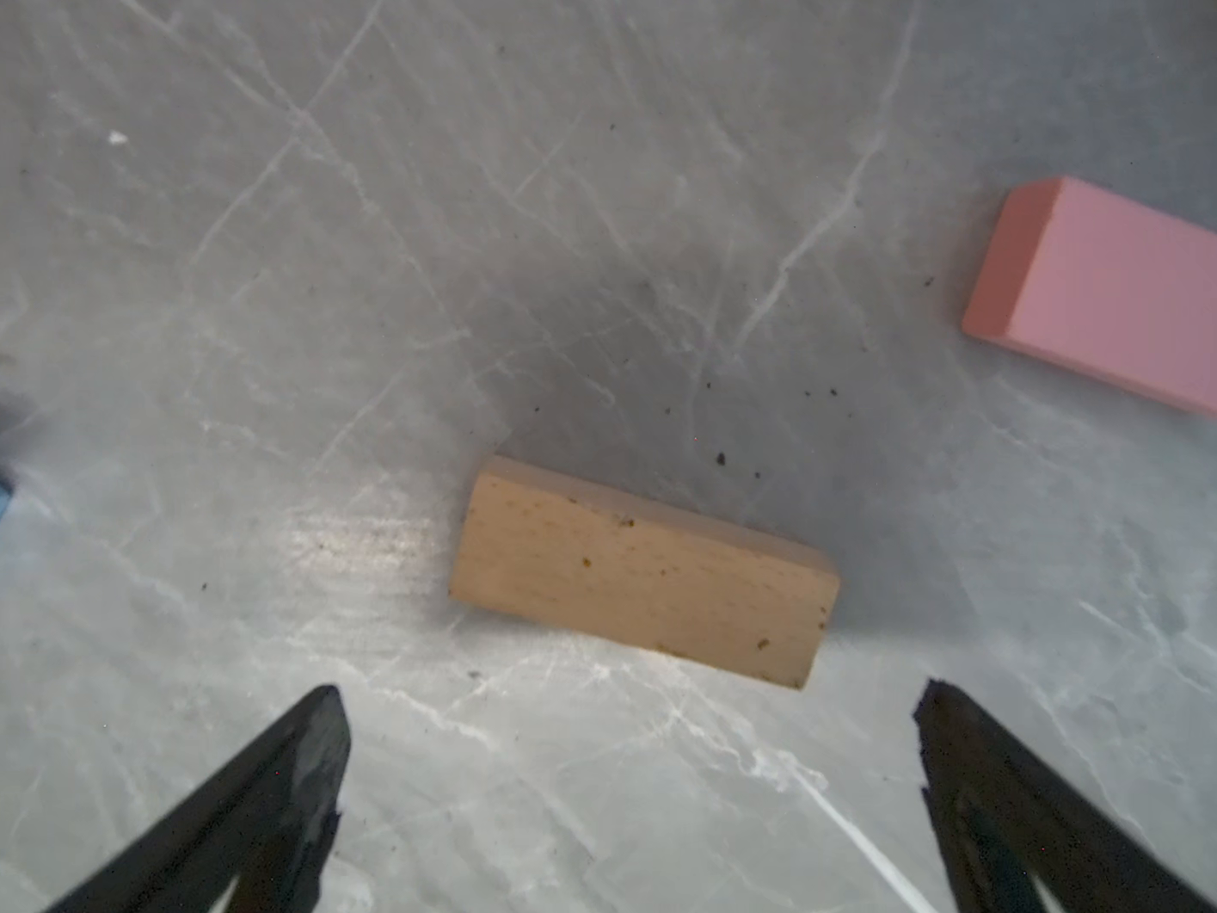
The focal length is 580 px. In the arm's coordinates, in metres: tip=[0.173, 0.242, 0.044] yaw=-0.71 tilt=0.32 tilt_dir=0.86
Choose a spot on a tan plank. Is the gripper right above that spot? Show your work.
Tan plank: pixel (580, 557)
Spot straight below the gripper: (628, 638)
Offset right in the picture ~ -0.009 m
Offset up in the picture ~ 0.017 m
Picture right, in the arm's axes = (cos(yaw), sin(yaw)) = (cos(-0.71), sin(-0.71)) = (0.758, -0.652)
Picture up, in the arm's axes = (-sin(yaw), cos(yaw)) = (0.652, 0.758)
Move = offset right * picture right + offset up * picture up = -0.009 * (0.758, -0.652) + 0.017 * (0.652, 0.758) = (0.004, 0.019) m
Target = tip + move = (0.173, 0.242) + (0.004, 0.019) = (0.177, 0.261) m
Length of the move = sqrt(0.004**2 + 0.019**2) = 0.019 m
Lined up (within 0.02 m)? 0.019 < 0.02, so yes
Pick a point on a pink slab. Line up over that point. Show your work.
Pink slab: pixel (1114, 291)
Spot straight below the gripper: (628, 638)
Offset right in the picture ~ 0.091 m
Offset up in the picture ~ 0.064 m
Picture right, in the arm's axes = (cos(yaw), sin(yaw)) = (cos(-0.71), sin(-0.71)) = (0.758, -0.652)
Picture up, in the arm's axes = (-sin(yaw), cos(yaw)) = (0.652, 0.758)
Move = offset right * picture right + offset up * picture up = 0.091 * (0.758, -0.652) + 0.064 * (0.652, 0.758) = (0.111, -0.011) m
Target = tip + move = (0.173, 0.242) + (0.111, -0.011) = (0.284, 0.231) m
Length of the move = sqrt(0.111**2 + (-0.011)**2) = 0.112 m
Lined up before the move (within 0.02 m)? 0.112 >= 0.02, so no
